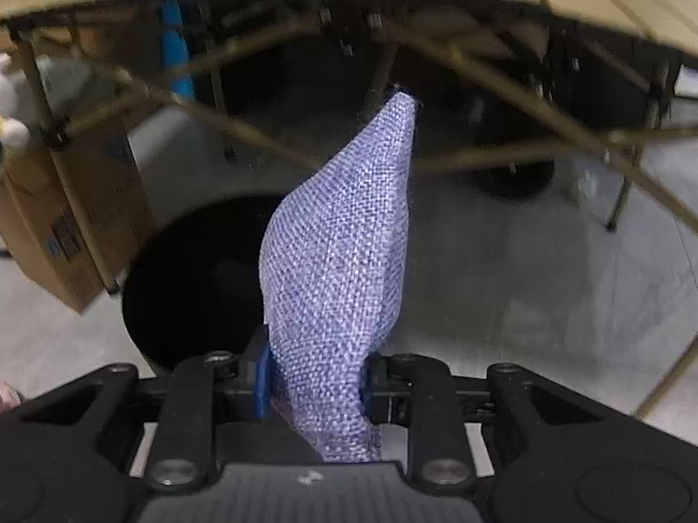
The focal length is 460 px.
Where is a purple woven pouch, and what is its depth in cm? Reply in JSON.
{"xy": [333, 251], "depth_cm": 11.2}
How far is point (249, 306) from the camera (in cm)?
50.4
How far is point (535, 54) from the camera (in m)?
0.701
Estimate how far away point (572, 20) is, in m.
0.184
